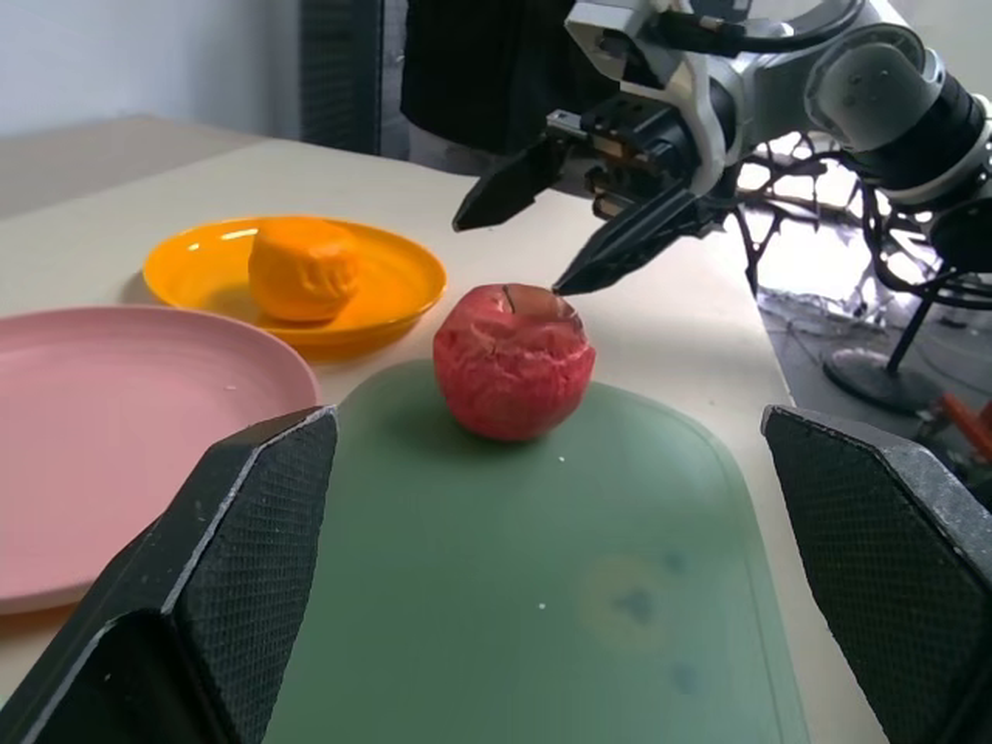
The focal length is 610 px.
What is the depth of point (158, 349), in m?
0.322
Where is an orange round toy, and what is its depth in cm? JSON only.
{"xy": [304, 256], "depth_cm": 34.9}
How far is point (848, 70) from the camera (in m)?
0.288
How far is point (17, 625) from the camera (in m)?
0.191
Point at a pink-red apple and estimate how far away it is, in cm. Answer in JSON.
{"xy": [515, 357], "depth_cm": 27.0}
